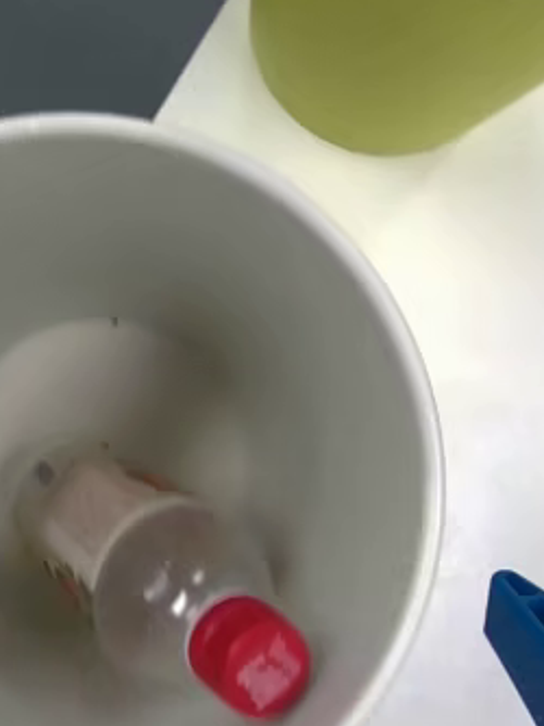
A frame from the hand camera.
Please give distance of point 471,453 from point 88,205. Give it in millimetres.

284

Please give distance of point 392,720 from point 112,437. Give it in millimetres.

214

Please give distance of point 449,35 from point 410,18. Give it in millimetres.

16

